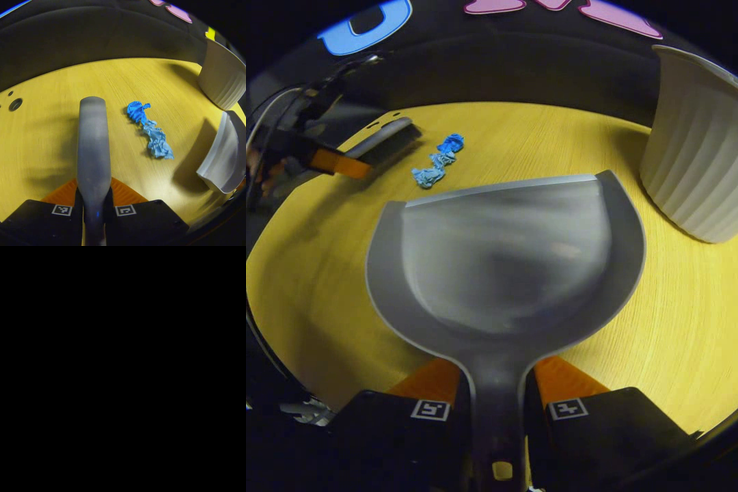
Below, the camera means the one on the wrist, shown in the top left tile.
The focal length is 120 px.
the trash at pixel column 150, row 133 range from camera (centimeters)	19.4
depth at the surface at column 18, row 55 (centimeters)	15.5
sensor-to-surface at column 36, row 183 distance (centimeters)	12.3
